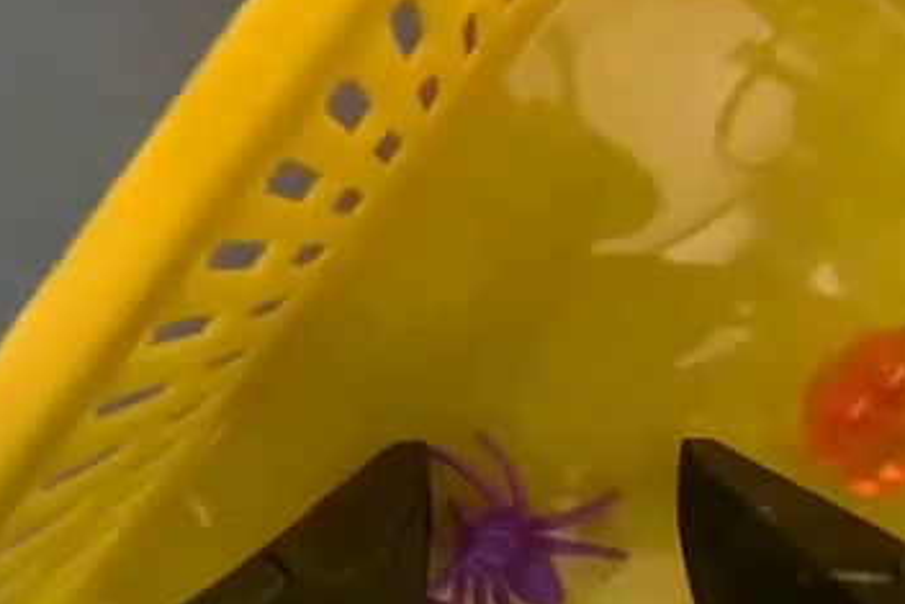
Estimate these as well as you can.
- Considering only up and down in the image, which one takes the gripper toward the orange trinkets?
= up
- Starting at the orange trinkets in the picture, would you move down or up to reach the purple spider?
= down
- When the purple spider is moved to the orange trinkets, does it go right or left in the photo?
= right
